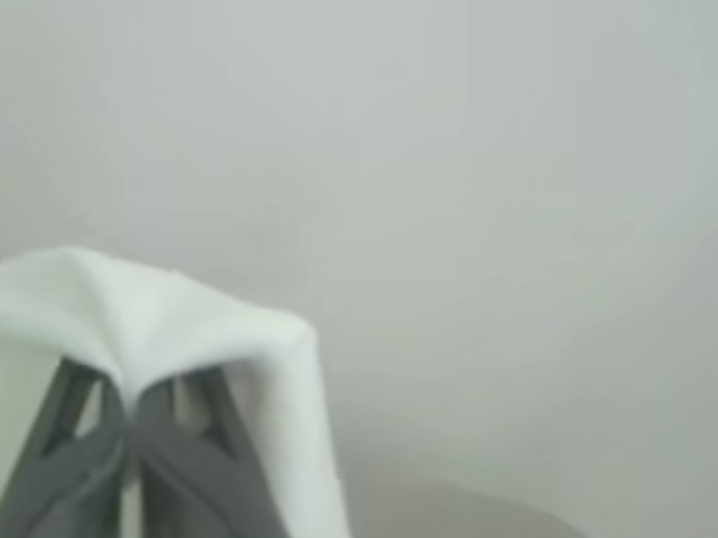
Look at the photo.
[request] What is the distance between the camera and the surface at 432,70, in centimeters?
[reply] 55.5 centimeters.
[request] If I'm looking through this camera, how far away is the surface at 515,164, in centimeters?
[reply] 64.2 centimeters.
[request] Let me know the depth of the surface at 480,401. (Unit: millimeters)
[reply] 799 millimeters.
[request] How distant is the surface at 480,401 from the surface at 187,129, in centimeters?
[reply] 41.5 centimeters.
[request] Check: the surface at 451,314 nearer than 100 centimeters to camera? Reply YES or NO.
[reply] YES.
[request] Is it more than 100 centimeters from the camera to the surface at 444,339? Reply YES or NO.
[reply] NO.
